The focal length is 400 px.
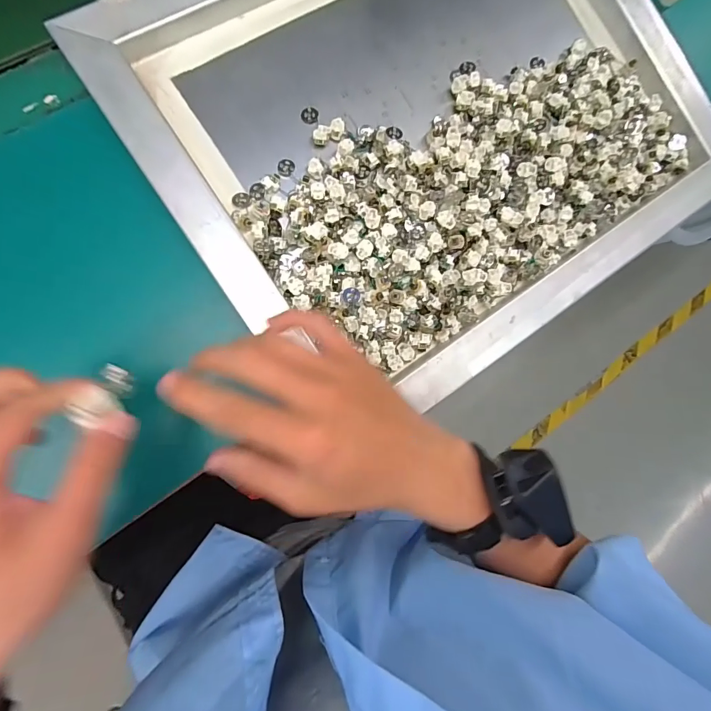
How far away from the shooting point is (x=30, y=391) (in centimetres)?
21.5

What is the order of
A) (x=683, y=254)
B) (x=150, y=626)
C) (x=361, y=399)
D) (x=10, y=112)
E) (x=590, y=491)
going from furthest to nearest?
1. (x=590, y=491)
2. (x=683, y=254)
3. (x=150, y=626)
4. (x=10, y=112)
5. (x=361, y=399)

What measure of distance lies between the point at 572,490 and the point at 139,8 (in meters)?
2.300

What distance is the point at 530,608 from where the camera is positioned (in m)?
0.244

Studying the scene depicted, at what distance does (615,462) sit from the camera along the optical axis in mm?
1859

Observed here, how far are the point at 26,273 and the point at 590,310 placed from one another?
4.693ft

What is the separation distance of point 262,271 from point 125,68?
189 millimetres

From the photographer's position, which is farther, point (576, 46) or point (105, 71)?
point (576, 46)

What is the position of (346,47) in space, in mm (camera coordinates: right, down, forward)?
(-8, -282, 349)

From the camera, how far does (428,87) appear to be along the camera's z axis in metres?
0.368

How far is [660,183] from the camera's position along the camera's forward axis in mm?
395

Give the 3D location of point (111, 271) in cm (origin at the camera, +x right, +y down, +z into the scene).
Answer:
(-22.5, -7.9, 37.1)

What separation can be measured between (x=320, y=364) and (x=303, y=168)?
0.212m

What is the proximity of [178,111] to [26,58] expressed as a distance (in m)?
0.121

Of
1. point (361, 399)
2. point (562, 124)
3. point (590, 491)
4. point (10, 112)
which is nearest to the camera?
point (361, 399)

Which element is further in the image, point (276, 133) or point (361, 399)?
point (276, 133)

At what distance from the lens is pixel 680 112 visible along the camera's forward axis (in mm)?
397

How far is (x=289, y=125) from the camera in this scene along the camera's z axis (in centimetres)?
35.0

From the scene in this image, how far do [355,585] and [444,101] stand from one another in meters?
0.421

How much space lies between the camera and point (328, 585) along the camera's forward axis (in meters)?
0.316

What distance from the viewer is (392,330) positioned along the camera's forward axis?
1.159ft

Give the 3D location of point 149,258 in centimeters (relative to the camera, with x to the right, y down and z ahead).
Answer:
(-19.1, -9.1, 37.2)

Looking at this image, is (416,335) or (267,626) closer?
(267,626)
